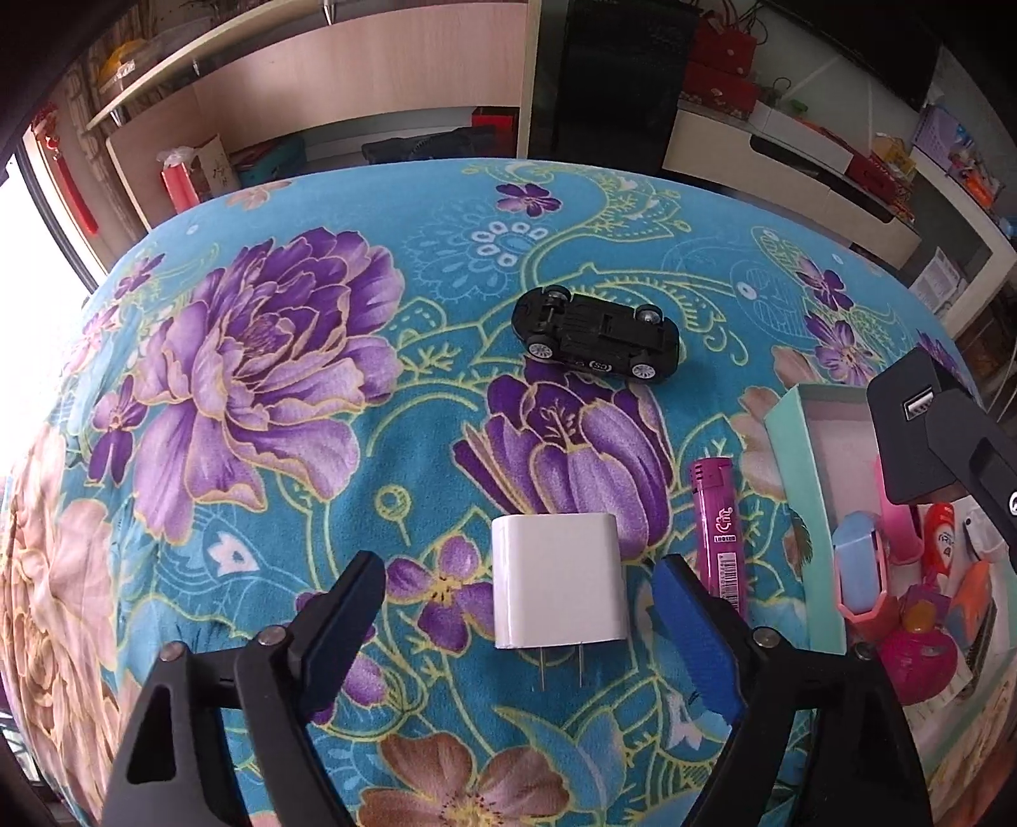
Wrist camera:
Does a 7 centimeters opening suffice to grasp the white cube-shaped plastic wall charger across its width? (Y/N)
Y.
Which sits closer to the camera, the slim magenta plastic lighter or the white cube-shaped plastic wall charger, in this frame? Answer in a sentence.
From the camera's viewpoint, the closer of the slim magenta plastic lighter and the white cube-shaped plastic wall charger is the white cube-shaped plastic wall charger.
Please estimate how far the tabletop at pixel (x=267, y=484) lies from the white cube-shaped plastic wall charger at pixel (x=557, y=581). Give it in centimeters. Answer in a sentence.
Measured point to point, the tabletop and the white cube-shaped plastic wall charger are 12.2 centimeters apart.
camera to the tabletop distance pls
Give it in centimeters. Answer in a sentence.
Looking through the camera, the tabletop is about 14.0 centimeters away.
